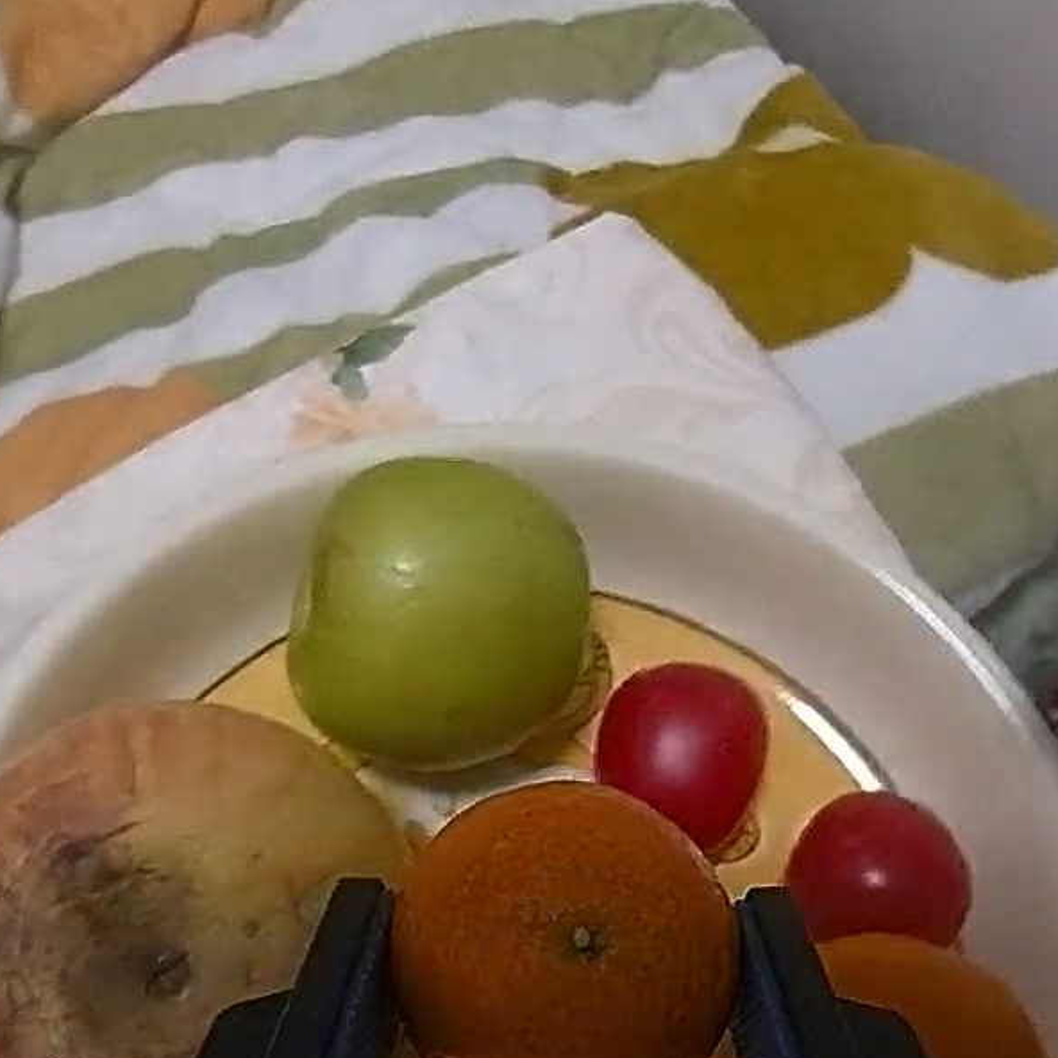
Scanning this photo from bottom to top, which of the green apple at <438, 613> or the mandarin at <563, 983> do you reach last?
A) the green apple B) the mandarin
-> A)
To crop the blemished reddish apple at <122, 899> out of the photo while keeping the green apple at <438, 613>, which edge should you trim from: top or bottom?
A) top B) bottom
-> B)
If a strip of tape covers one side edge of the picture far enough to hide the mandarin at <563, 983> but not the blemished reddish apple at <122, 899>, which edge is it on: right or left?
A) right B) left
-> A)
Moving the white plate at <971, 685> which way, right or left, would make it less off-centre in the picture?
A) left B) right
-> A)
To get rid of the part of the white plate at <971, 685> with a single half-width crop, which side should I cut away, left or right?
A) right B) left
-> A)
